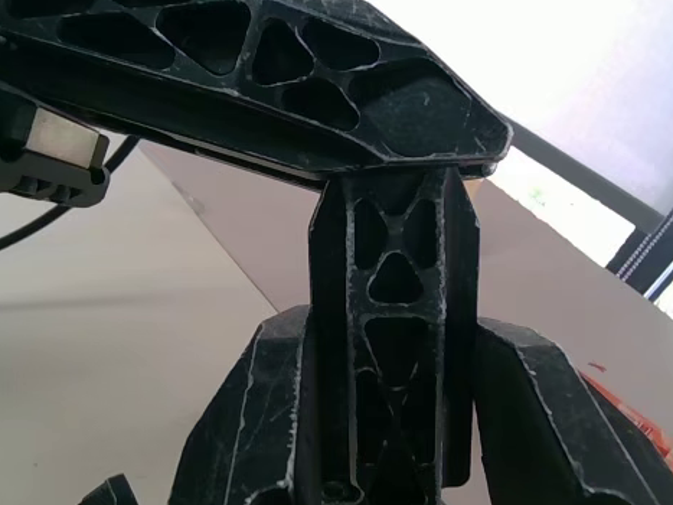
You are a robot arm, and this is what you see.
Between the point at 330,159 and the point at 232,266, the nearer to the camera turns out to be the point at 330,159.
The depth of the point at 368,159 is 8.1 centimetres.
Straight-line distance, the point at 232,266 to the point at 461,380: 31.7 centimetres.
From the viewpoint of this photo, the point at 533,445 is 6.5 centimetres away.
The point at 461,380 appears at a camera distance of 8.7 centimetres.
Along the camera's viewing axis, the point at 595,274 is 61.6 centimetres out.
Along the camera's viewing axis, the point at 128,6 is 8.0 centimetres out.
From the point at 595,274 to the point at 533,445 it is 61.1 centimetres.
